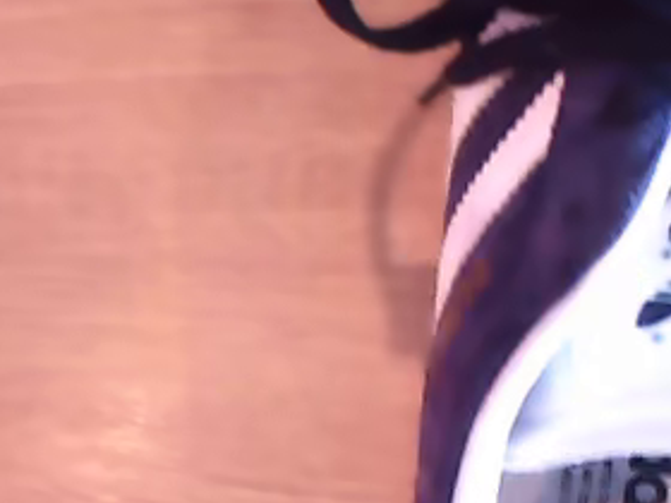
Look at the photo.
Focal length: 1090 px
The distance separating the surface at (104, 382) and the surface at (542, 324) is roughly 12.4 cm.
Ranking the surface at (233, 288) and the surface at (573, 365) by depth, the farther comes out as the surface at (233, 288).
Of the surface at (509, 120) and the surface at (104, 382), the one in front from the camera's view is the surface at (509, 120).
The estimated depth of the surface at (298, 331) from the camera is 23.3 cm.
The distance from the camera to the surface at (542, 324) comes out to 14.4 cm.
